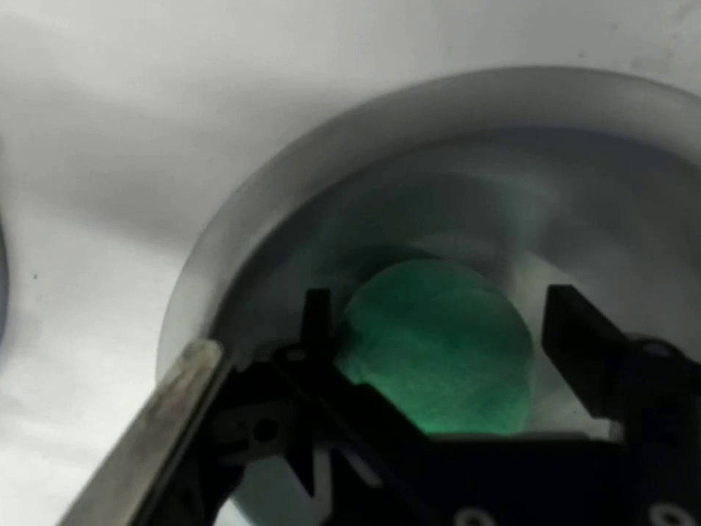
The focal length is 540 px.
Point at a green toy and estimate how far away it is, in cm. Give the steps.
Location: (439, 344)
Endpoints: (338, 341), (534, 352)
Size in pixels = sqrt((534 - 338)^2 + (352 - 341)^2) = 196 px
True size: about 4.9 cm
Distance from the camera = focal length * true size / size in pixels = 540 * 4.9 / 196 = 13.5 cm
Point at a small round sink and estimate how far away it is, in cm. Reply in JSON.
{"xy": [539, 98], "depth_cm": 12.2}
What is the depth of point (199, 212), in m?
0.13
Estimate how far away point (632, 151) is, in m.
0.13
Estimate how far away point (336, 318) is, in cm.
14.6
